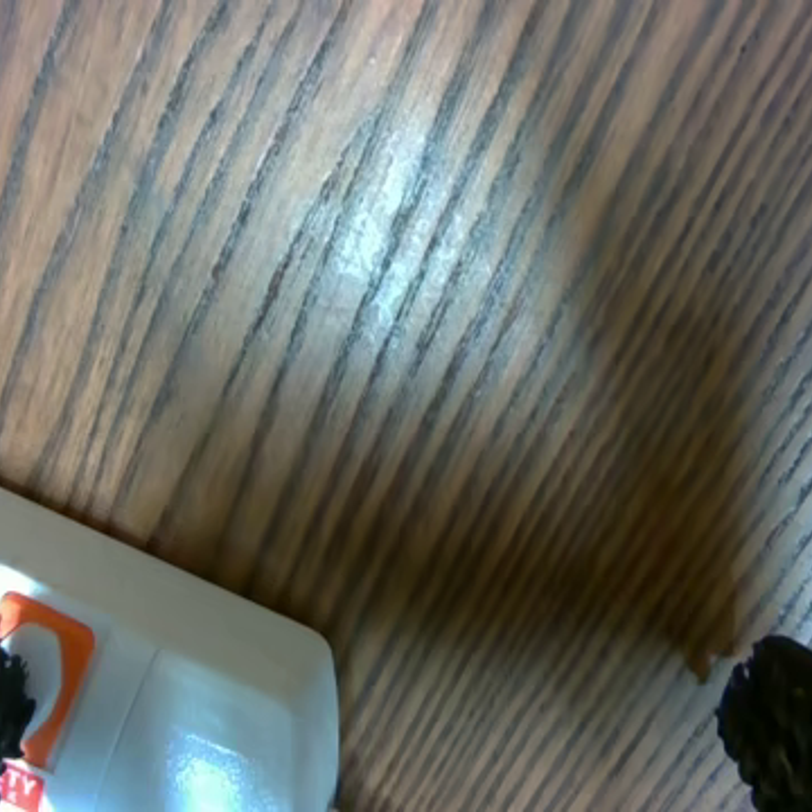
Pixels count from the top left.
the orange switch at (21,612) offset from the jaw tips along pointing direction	9 mm
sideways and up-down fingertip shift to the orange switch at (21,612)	left by 52 mm, up by 2 mm
